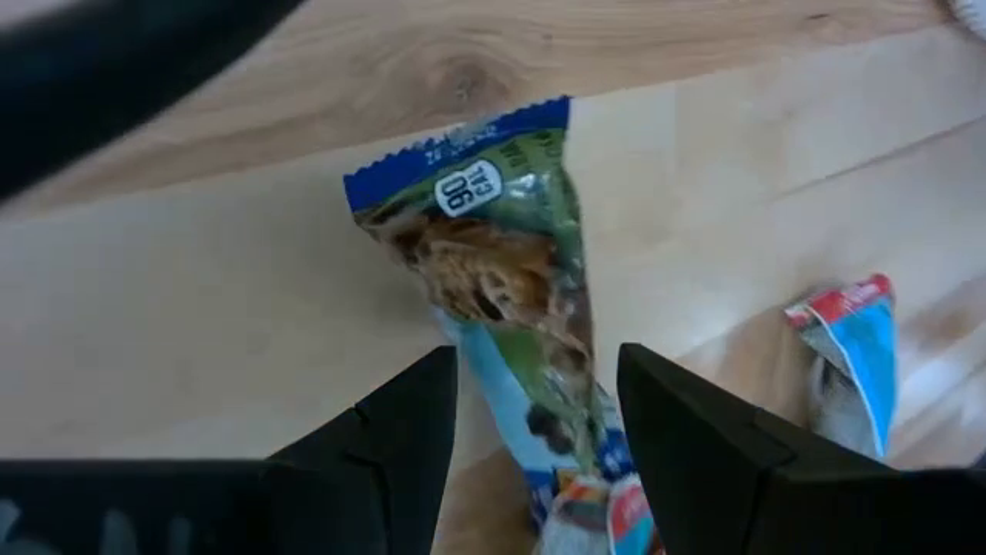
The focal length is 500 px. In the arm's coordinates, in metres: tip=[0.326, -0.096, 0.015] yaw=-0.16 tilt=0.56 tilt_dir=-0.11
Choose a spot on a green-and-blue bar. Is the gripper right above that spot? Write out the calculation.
Green-and-blue bar: pixel (516, 333)
Spot straight below the gripper: (542, 369)
Gap right in the image ≈ -0.006 m
Gap up in the image ≈ 0.009 m
Image right, in the arm's axes = (cos(yaw), sin(yaw)) = (cos(-0.16), sin(-0.16)) = (0.987, -0.159)
Image up, in the arm's axes = (-sin(yaw), cos(yaw)) = (0.159, 0.987)
Move = gap right · image right + gap up · image up = -0.006 · (0.987, -0.159) + 0.009 · (0.159, 0.987) = (-0.004, 0.010) m
Goal = tip + move = (0.326, -0.096) + (-0.004, 0.010) = (0.322, -0.086) m
Length of the move = √((-0.004)² + 0.010²) = 0.011 m
Lined up (within 0.02 m)? 0.011 < 0.02, so yes
